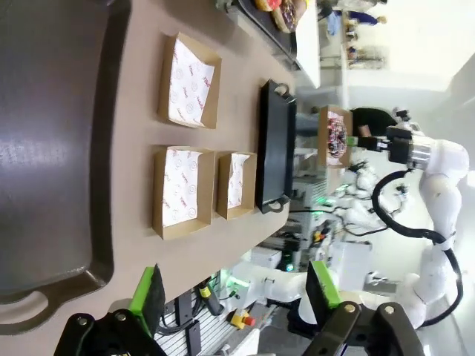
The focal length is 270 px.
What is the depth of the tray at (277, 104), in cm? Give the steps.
Real size: about 40.8 cm
Edge pixels: (273, 210), (279, 84)
Size in pixels = sqrt((279 - 273)^2 + (210 - 84)^2) = 126 px
Depth = focal length * real size / size in pixels = 270 * 40.8 / 126 = 87.4 cm
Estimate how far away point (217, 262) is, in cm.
60.1
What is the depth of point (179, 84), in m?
0.43
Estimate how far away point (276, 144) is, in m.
0.84
